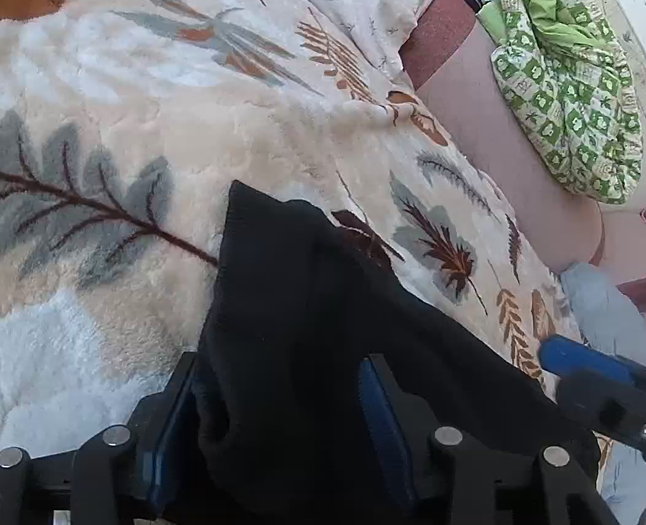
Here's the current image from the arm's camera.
the surface at <438, 195> camera distance	39 centimeters.
nearest pick (the surface at <186, 470>, the surface at <371, 106>)	The surface at <186, 470>.
the surface at <207, 224> rearward offset from the surface at <13, 398>	6 centimeters.
viewer distance to the surface at <437, 431>	8 centimeters.
spatial distance the surface at <207, 224> to the surface at <371, 106>	24 centimeters.
the surface at <231, 64> camera depth	20 centimeters.
